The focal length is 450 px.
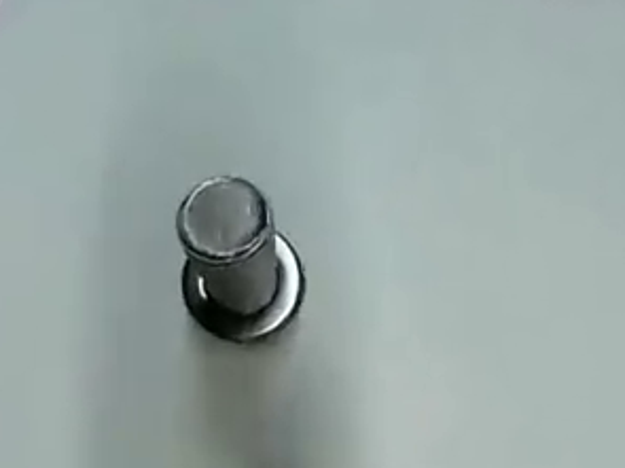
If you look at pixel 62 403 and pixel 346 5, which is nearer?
pixel 62 403

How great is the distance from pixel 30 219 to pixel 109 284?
48 millimetres

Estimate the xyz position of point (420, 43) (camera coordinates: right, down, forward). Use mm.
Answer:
(54, -94, 201)

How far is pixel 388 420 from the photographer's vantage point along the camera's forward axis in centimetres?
13.6

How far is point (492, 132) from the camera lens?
18.3cm

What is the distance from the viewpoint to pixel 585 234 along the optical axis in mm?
170

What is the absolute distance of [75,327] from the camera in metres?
0.14

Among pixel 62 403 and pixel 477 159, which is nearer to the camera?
pixel 62 403

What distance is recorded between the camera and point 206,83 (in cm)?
18.1

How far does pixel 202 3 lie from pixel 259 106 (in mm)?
79

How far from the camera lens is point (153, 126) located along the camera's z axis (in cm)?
17.1

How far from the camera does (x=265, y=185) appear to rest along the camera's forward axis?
0.16m

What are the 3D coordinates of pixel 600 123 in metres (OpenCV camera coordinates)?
(0.152, -0.064, 0.196)

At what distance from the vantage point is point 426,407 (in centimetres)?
13.8

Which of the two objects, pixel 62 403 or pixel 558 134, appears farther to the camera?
pixel 558 134

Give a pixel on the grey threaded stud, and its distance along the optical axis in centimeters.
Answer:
(229, 253), 8.4 centimeters

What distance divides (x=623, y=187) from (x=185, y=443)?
8.83 inches

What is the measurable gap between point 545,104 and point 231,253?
0.609ft
